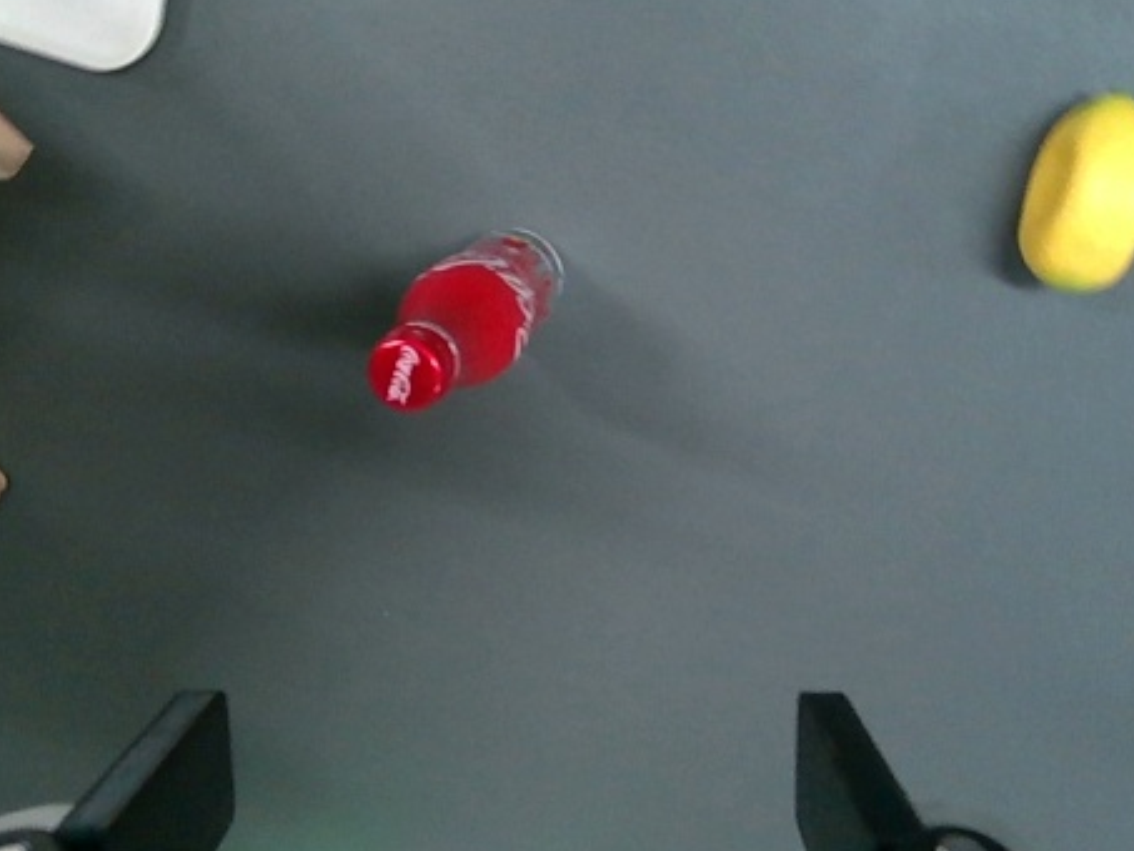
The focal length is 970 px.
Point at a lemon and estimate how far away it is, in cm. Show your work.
Position in the image: (1105, 156)
Edge pixels: (1060, 285), (1123, 95)
Size in pixels = √((1123 − 1060)² + (285 − 95)²) = 200 px
True size ≈ 8.7 cm
Depth = focal length × true size ÷ size in pixels = 970 × 8.7 ÷ 200 = 42.2 cm
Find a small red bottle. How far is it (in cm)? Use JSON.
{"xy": [469, 316], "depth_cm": 36.9}
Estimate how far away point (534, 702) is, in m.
0.577
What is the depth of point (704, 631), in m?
0.548
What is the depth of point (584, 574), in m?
0.549
